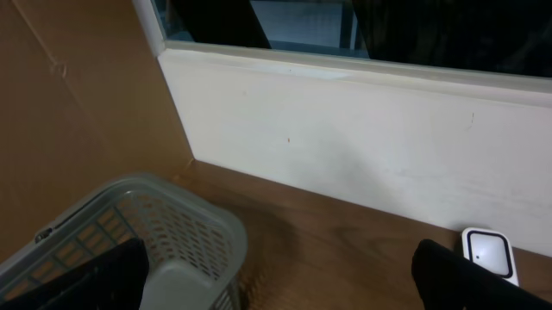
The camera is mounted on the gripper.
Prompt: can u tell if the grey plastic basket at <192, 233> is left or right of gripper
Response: The grey plastic basket at <192, 233> is positioned to the gripper's left.

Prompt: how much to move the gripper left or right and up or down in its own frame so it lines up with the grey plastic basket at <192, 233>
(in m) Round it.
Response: The alignment correction needed for the grey plastic basket at <192, 233> in gripper coordinates is 0.15 meters to the left and 0.28 meters down.

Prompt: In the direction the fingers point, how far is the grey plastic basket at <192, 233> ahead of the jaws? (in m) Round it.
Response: Measured along the approach axis, the fingertips are short of the grey plastic basket at <192, 233> by 0.32 meters.

